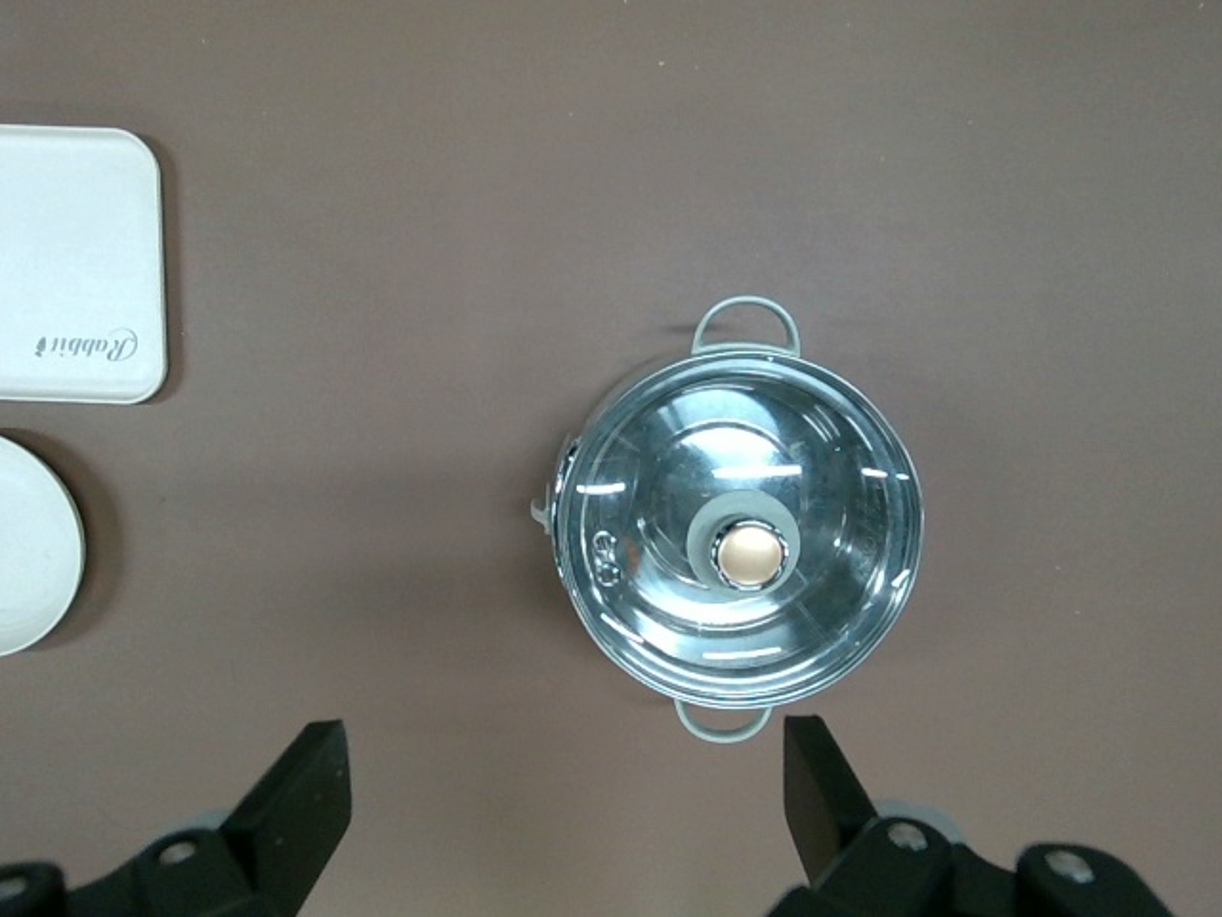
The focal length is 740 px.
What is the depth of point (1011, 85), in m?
0.57
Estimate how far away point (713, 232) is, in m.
0.59
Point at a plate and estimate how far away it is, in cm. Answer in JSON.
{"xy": [41, 520], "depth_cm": 62.4}
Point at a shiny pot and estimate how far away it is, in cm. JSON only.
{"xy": [728, 514], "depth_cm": 44.6}
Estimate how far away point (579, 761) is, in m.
0.65
